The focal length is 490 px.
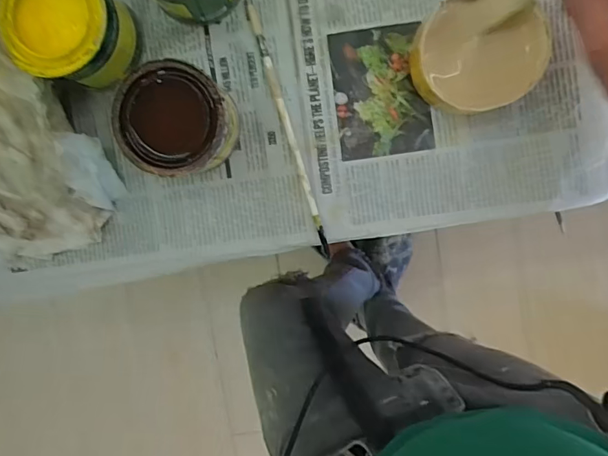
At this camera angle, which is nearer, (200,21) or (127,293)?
(200,21)

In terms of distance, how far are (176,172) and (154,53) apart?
11.8 cm

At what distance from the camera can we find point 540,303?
1221 mm

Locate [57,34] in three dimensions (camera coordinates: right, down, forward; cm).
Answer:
(-15.9, -12.4, 30.2)

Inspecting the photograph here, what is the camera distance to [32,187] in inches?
14.32

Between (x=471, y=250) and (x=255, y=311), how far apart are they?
722 mm

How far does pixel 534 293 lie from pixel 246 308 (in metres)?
0.813

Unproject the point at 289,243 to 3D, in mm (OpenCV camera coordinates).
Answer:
(-11, 12, 374)

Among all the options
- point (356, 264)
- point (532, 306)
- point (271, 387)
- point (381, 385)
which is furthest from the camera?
point (532, 306)

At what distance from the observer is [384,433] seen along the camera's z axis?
1.598ft

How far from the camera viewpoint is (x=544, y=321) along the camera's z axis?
1223mm

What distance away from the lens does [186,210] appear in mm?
380

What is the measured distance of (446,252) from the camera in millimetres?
1242

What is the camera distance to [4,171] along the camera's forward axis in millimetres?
359

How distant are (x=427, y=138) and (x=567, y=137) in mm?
101

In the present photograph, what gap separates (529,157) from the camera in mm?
376

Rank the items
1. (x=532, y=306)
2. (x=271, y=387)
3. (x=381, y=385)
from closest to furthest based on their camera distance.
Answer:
(x=381, y=385) < (x=271, y=387) < (x=532, y=306)

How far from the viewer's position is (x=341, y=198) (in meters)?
0.380

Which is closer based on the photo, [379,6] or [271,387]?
[379,6]

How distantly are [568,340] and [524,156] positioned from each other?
3.270 feet

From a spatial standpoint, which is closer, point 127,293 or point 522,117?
point 522,117

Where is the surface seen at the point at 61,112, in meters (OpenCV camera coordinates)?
(-0.171, -0.081, 0.332)

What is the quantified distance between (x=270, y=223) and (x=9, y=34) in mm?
214
